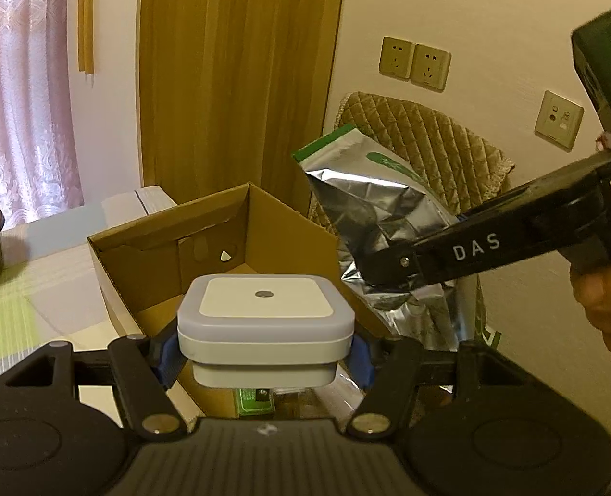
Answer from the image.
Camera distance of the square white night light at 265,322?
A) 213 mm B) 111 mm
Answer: B
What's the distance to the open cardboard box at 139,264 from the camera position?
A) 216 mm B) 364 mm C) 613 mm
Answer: B
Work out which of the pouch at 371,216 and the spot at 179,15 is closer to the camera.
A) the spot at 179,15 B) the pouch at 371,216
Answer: B
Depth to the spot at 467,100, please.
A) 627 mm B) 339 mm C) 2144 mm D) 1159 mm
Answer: A
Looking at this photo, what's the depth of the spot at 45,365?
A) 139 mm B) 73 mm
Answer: B
